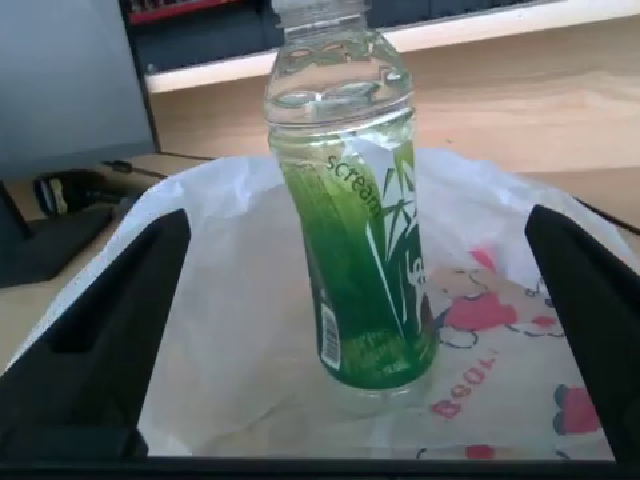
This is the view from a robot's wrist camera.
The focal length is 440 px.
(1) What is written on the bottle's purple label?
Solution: The label is green, not purple; it reads "scream".
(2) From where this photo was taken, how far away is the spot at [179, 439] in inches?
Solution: 8.8 in.
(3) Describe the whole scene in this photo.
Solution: A clear plastic bottle with a green label stands upright on a whitish plastic bag printed with red designs, with black gripper jaws on either side. Behind it are a light wooden surface and a shelf, and part of a grey screen-like panel on a dark stand is visible at the left.
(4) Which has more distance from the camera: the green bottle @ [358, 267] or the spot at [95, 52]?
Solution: The spot at [95, 52].
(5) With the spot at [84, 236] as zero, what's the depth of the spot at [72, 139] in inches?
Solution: -3.6 in.
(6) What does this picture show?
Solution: It shows a gripper's view of a drink bottle standing on a printed plastic bag on a wooden desk.
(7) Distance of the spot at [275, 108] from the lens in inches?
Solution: 7.0 in.
